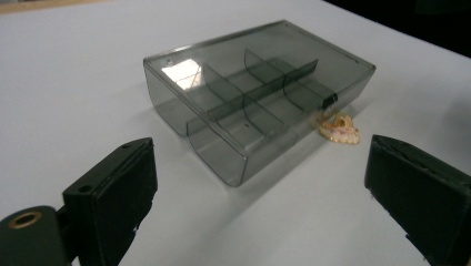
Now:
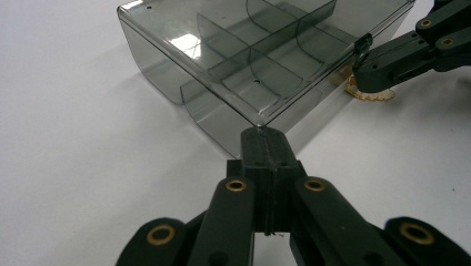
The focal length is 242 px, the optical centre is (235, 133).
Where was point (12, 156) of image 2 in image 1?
[44, 167]
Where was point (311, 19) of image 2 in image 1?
[295, 75]
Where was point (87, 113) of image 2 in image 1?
[107, 137]
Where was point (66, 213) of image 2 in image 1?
hidden
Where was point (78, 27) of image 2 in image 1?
[104, 66]
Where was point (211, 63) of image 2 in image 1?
[211, 106]
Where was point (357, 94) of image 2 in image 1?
[330, 137]
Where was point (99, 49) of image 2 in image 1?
[120, 85]
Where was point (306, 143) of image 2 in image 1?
[285, 173]
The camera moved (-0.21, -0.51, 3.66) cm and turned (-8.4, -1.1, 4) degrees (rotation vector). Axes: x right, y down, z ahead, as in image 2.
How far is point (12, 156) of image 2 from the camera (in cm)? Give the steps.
In image 1: (44, 167)
Lens distortion: small
With the camera's turn undone = (44, 167) rotated by (8.4, 1.1, -4) degrees = (55, 144)
Disparity in x = 55 - 12 = 43 px
Pixels from centre = 55 - 235 = -180 px
Depth = (focal length · move right - pixels from centre · move ahead) / disparity = (242 · (-0.21) - (-180) · 3.66) / 43 = (-50.82 - (-658.8)) / 43 = 607.98 / 43 = 14.1 cm
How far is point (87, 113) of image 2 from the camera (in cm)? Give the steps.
In image 1: (107, 137)
Lens distortion: small
With the camera's turn undone = (107, 137) rotated by (8.4, 1.1, -4) degrees = (112, 110)
Disparity in x = 112 - 87 = 25 px
Pixels from centre = 112 - 235 = -123 px
Depth = (focal length · move right - pixels from centre · move ahead) / disparity = (242 · (-0.21) - (-123) · 3.66) / 25 = (-50.82 - (-450.18)) / 25 = 399.36 / 25 = 16.0 cm
